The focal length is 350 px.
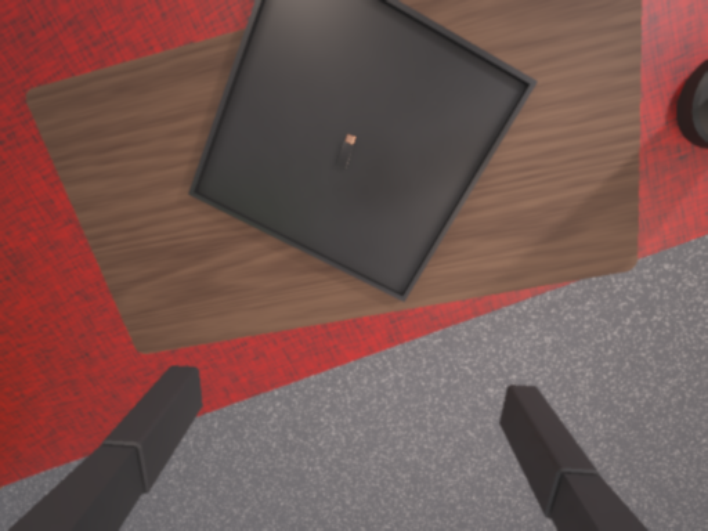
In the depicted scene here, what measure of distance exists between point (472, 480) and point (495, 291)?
5.308ft

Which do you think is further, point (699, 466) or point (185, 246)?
point (699, 466)

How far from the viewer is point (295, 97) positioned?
0.351 meters

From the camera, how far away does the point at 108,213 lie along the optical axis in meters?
0.401

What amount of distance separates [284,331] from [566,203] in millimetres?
348

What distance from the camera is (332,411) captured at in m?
1.565

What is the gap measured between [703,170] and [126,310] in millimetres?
657

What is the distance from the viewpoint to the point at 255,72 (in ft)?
1.135

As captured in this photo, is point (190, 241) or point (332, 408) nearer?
point (190, 241)

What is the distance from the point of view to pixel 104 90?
36.2 cm

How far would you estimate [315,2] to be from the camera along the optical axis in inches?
12.81

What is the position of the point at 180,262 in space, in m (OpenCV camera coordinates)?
(-0.204, -0.004, 0.414)

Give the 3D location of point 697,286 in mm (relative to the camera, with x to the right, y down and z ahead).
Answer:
(1276, 80, 1304)

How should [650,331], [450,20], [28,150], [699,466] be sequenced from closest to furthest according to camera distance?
[450,20]
[28,150]
[650,331]
[699,466]

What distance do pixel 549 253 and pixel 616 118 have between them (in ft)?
0.471

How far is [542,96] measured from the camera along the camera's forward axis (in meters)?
0.340

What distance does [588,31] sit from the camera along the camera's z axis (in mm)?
322

